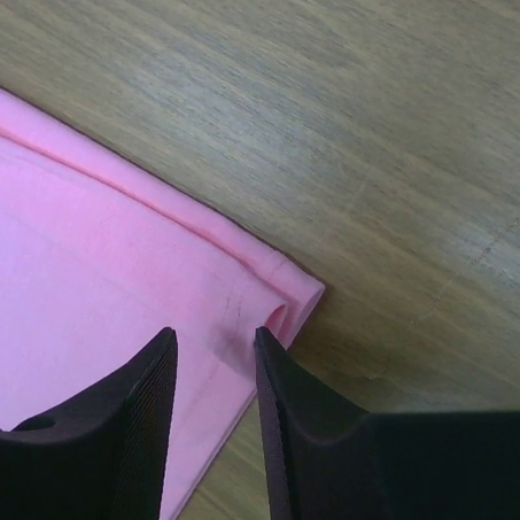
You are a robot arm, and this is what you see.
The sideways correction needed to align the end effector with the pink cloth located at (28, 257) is 3.6 in to the left.
